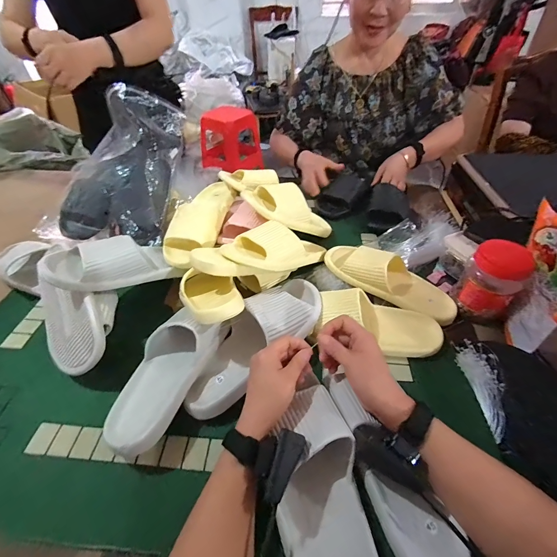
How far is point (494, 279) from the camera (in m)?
0.518
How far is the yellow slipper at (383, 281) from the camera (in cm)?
59.5
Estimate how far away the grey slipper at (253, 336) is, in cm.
49.1
